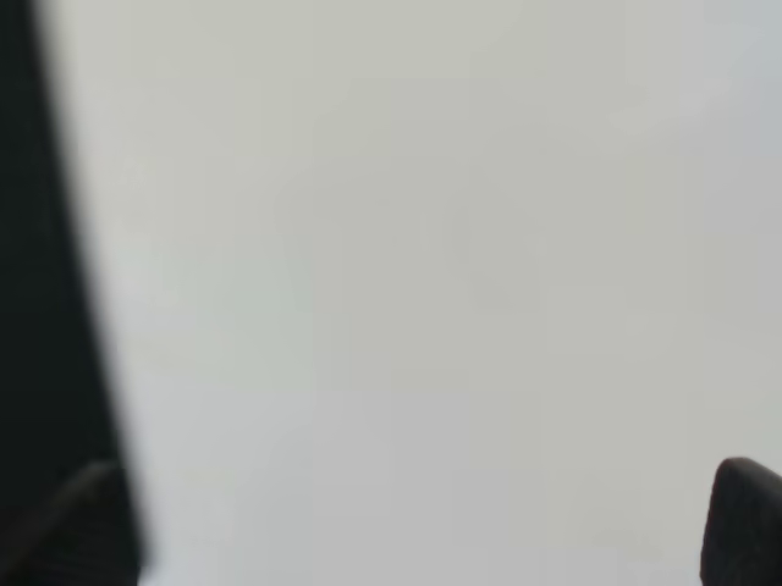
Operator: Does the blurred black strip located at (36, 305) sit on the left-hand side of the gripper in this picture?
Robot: Yes
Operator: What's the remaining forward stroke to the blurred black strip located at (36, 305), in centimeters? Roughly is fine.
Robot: Still 15 cm.
